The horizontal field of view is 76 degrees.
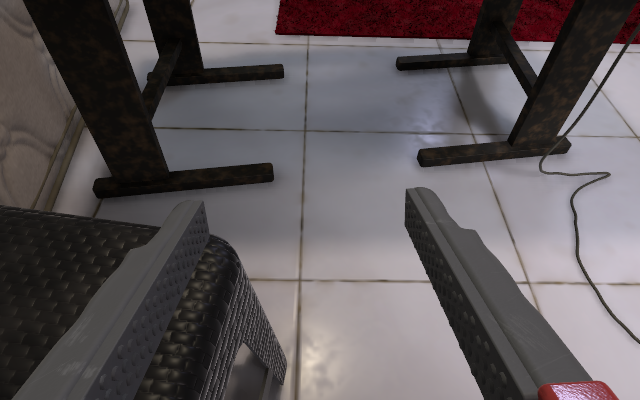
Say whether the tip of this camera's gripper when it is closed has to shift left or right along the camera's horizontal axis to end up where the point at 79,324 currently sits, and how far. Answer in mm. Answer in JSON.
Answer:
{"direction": "left", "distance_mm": 51}

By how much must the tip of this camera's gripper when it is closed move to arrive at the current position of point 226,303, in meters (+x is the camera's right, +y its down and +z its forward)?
(-0.071, 0.080, 0.167)

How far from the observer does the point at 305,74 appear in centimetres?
112.5

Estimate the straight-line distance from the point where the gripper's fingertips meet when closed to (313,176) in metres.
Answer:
0.70

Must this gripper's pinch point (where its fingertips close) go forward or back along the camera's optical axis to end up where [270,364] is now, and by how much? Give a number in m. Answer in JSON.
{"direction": "forward", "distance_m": 0.335}

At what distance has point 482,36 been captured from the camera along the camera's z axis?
111.9 centimetres

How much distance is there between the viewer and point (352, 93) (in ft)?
3.52

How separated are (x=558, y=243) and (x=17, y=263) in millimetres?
825

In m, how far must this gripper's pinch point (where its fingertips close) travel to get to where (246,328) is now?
0.26

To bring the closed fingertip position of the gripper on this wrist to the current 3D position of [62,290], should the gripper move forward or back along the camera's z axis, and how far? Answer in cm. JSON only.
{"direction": "forward", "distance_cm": 15.5}

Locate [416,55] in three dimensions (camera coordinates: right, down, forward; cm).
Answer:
(28.5, -42.7, 120.6)

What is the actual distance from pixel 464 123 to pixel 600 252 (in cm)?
41.0

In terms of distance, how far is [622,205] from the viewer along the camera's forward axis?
0.84 meters

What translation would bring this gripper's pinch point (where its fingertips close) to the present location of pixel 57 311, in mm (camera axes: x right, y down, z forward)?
(-195, 80, 144)

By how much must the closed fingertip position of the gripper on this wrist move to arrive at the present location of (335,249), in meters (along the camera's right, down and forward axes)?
(0.034, 0.086, 0.582)

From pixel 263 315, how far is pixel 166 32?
800mm

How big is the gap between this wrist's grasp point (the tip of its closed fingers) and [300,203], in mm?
653

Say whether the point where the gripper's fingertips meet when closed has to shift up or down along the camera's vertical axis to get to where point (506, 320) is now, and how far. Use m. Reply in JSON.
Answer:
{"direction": "down", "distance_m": 0.021}

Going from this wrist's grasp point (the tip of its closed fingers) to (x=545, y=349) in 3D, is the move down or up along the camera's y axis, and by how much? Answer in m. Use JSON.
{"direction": "down", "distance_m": 0.025}

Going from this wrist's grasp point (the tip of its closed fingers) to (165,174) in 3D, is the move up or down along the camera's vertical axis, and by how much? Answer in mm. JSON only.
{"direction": "up", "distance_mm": 55}
